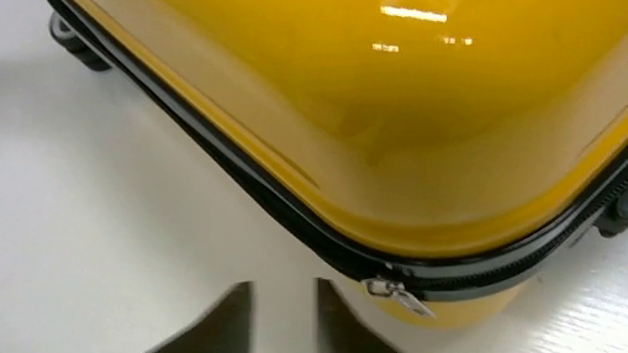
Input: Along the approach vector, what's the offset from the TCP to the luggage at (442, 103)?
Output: 11 mm.
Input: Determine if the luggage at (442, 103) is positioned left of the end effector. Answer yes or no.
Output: No.
